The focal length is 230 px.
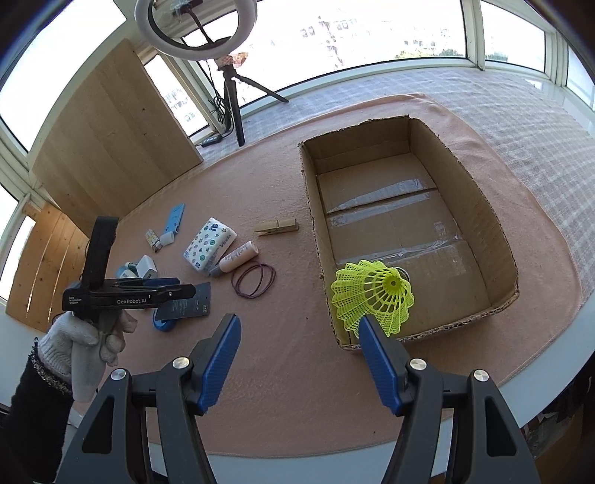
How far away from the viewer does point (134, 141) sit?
0.402 metres

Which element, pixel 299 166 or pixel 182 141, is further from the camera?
pixel 182 141

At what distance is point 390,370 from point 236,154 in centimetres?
48.4

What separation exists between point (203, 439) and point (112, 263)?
49.9cm

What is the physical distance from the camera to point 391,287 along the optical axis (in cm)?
16.5

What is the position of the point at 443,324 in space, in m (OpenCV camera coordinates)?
(0.139, 0.063, 0.183)

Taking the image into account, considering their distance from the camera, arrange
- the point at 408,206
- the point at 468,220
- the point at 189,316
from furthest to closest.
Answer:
the point at 189,316 → the point at 408,206 → the point at 468,220

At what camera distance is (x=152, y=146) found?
1.398ft

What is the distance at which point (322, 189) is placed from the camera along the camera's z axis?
304 mm

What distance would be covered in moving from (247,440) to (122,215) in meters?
0.684

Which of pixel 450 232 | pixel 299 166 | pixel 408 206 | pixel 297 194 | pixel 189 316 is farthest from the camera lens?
pixel 299 166

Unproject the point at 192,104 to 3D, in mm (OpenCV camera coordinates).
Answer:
(-297, -430, 486)

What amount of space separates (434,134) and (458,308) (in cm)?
20.2

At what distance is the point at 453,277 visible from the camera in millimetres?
197

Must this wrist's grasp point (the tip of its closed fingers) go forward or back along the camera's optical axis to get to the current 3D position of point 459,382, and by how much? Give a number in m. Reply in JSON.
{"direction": "back", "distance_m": 0.067}

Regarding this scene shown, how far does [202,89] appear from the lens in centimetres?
42.3

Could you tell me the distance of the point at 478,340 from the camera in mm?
165

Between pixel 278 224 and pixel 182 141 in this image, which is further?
pixel 182 141

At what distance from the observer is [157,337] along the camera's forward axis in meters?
0.297

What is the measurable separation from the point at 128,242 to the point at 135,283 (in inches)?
11.71

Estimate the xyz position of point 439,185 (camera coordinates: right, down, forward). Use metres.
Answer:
(0.179, -0.093, 0.241)

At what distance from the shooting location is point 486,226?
16.6 cm

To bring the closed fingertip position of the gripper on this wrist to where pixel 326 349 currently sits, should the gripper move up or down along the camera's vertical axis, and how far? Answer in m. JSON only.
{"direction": "down", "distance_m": 0.055}

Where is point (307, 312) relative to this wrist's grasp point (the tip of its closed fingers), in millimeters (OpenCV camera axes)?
(8, 21, 113)

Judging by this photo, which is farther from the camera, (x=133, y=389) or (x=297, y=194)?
(x=297, y=194)

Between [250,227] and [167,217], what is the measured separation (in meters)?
0.240

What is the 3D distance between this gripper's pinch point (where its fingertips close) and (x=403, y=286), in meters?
0.084
